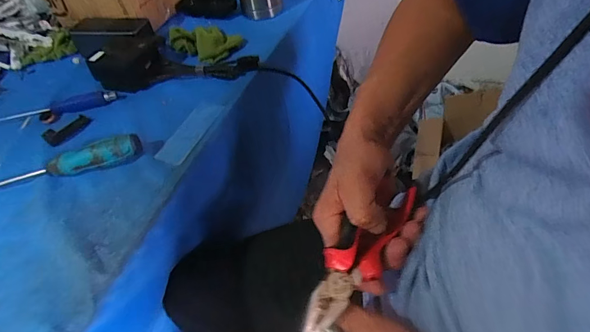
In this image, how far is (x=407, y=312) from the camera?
0.289 m

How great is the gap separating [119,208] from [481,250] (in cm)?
34.6

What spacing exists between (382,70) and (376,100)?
35 millimetres

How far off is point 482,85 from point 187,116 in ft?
2.769

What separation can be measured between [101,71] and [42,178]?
0.185m

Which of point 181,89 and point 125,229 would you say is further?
point 181,89

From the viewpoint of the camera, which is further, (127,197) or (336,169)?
(127,197)

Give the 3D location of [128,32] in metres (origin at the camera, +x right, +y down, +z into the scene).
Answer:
(-0.263, -0.211, 0.567)

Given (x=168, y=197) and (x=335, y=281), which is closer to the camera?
(x=335, y=281)

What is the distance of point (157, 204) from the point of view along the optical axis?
1.272ft

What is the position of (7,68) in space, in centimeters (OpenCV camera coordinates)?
(-49.5, -16.8, 61.6)

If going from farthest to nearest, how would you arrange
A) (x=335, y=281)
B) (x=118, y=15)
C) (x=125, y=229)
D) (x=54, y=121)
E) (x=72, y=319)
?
(x=118, y=15), (x=54, y=121), (x=125, y=229), (x=72, y=319), (x=335, y=281)

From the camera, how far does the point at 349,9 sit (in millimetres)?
913

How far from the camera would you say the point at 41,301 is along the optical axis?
12.68 inches

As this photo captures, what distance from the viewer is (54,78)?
1.919 ft

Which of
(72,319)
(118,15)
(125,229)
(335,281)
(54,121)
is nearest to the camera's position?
(335,281)

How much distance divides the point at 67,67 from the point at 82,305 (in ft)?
1.501

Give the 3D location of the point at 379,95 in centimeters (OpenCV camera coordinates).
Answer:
(8.0, -6.6, 34.0)

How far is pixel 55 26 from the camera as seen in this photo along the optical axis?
69.1 centimetres

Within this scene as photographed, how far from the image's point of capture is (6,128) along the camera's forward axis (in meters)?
0.505

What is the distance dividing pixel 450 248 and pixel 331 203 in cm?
9.7

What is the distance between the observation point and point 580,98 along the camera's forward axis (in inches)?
6.96

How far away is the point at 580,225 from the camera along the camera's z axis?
0.179 metres
